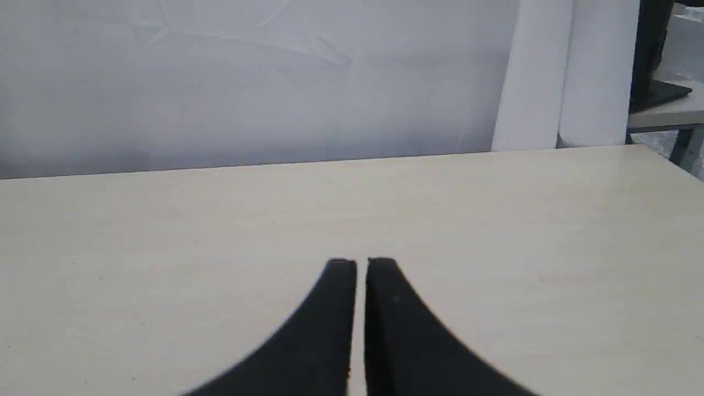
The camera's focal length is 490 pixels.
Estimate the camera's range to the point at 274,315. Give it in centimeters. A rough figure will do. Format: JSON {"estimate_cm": 42}
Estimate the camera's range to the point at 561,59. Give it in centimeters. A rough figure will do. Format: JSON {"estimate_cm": 72}
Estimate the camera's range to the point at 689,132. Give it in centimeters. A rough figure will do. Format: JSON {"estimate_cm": 86}
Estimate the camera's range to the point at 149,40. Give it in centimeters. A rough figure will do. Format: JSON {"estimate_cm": 64}
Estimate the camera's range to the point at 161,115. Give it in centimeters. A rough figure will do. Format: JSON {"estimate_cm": 69}
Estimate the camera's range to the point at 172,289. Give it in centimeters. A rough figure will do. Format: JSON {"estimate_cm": 45}
